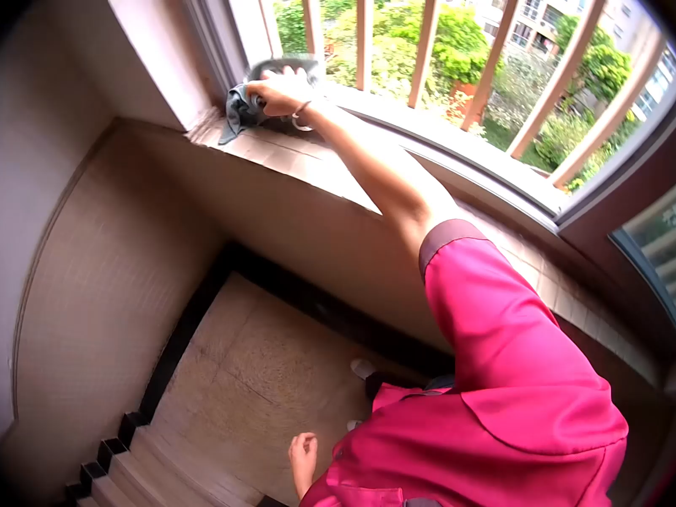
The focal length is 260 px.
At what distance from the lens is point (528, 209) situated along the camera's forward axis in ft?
1.063

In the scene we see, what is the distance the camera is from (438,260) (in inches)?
7.48

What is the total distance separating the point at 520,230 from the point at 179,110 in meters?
0.636

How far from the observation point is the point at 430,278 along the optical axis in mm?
194

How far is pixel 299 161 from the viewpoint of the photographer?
40.3 cm

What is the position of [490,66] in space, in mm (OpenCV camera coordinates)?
(251, -307, 286)

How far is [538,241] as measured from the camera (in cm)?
32.8

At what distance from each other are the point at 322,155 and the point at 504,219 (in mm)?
313

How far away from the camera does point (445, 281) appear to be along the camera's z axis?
18.0 cm

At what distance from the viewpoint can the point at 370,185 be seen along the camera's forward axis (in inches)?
10.55

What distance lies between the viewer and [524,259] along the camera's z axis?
34.1 centimetres

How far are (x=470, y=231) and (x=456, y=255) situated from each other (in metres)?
0.032

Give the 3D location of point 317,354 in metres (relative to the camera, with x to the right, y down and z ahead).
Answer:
(-0.102, 0.499, 1.209)

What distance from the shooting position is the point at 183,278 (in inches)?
46.59

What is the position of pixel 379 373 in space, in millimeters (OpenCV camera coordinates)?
(200, 580, 1148)
